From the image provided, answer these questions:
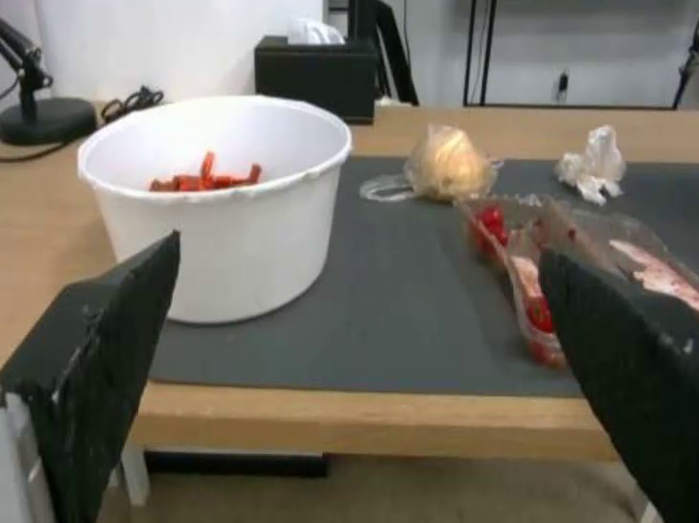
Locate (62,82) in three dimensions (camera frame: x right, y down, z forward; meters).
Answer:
(-0.549, -0.257, 0.857)

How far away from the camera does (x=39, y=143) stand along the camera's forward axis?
670 millimetres

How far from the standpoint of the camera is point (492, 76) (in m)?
3.09

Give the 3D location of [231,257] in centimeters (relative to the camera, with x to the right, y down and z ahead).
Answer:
(-8.6, -0.3, 33.5)

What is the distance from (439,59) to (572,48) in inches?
33.41

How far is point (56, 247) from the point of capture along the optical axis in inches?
17.86

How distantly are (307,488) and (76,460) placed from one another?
124.8 centimetres

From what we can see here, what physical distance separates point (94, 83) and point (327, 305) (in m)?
0.72

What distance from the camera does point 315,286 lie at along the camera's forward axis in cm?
41.1

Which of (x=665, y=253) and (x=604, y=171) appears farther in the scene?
(x=604, y=171)

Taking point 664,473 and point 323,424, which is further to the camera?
point 323,424

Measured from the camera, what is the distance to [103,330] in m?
0.09

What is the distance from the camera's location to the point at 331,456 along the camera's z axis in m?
1.33

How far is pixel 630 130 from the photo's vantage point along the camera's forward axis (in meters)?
0.79

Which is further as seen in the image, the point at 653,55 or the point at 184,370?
the point at 653,55

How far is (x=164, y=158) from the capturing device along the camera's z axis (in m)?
0.47

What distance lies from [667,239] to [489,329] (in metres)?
0.26
